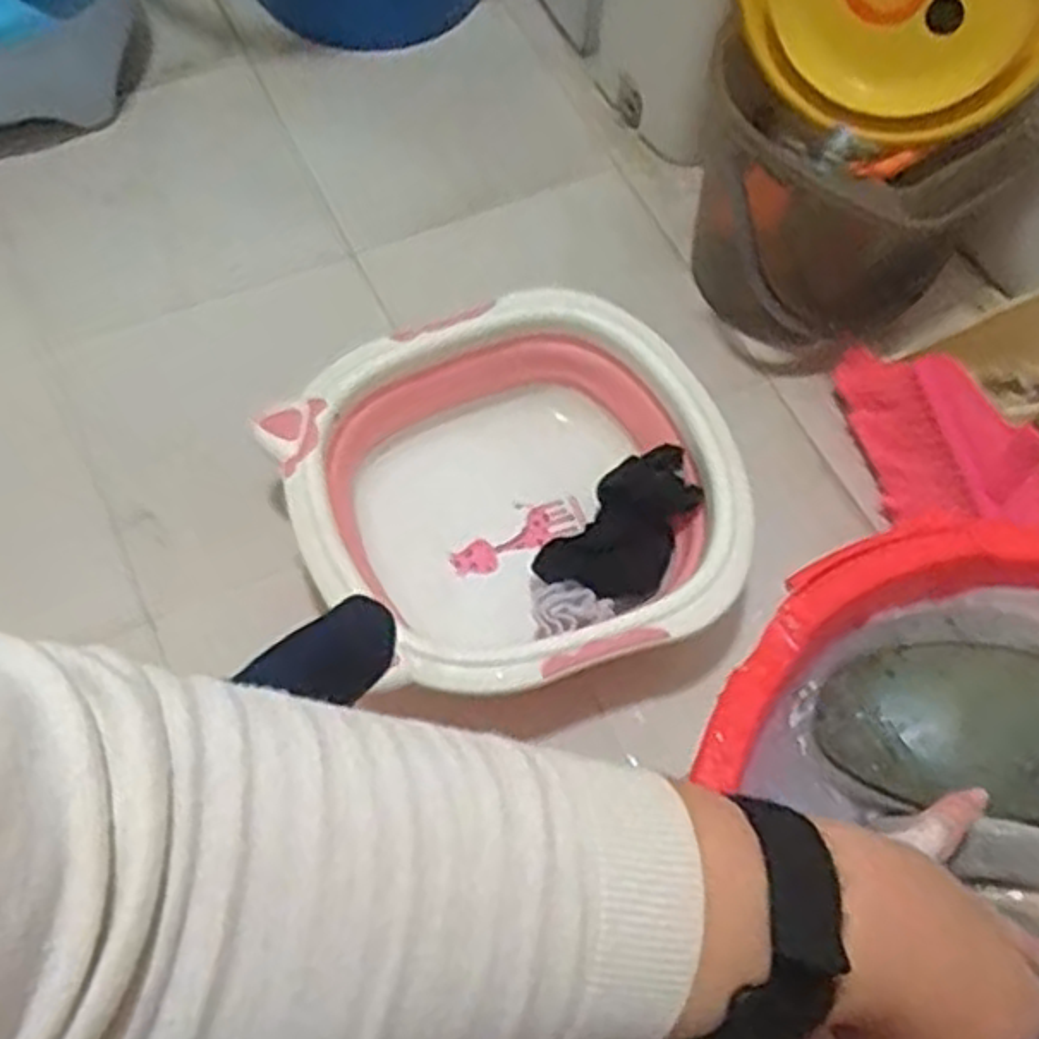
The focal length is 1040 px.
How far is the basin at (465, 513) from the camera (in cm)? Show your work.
Opposite edges: (303, 563), (728, 424)
Actual size ≈ 36.9 cm
Size in the image = √((728 - 303)² + (563 - 424)²) = 447 px
Distance from the camera = focal length × actual size / size in the image = 1040 × 36.9 / 447 = 85.9 cm
